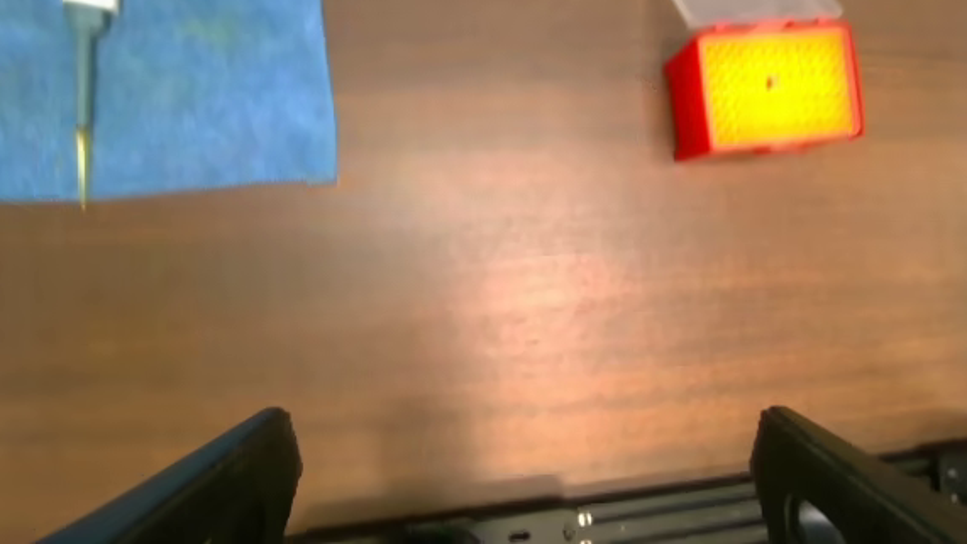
The gripper must shift which way to line up with the cloth located at column 212, row 100, left or right?
left
